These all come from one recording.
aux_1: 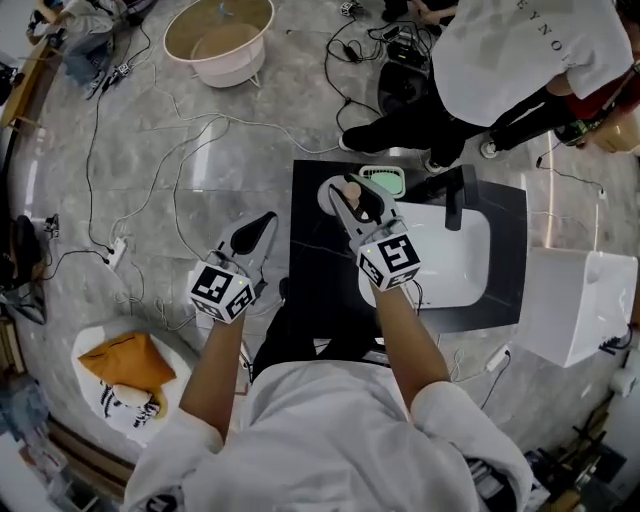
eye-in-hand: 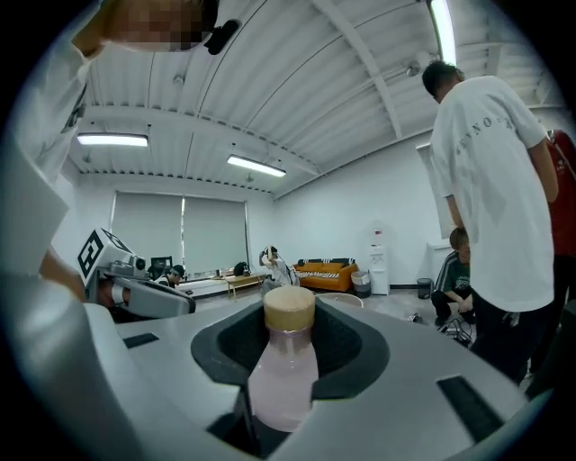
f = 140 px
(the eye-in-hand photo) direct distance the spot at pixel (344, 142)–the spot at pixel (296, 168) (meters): 1.30
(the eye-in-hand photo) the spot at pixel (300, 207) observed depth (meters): 3.89
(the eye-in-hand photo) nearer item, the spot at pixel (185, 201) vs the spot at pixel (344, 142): spot at pixel (344, 142)
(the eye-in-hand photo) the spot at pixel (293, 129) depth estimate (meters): 1.93
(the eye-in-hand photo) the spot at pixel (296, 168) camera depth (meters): 3.21
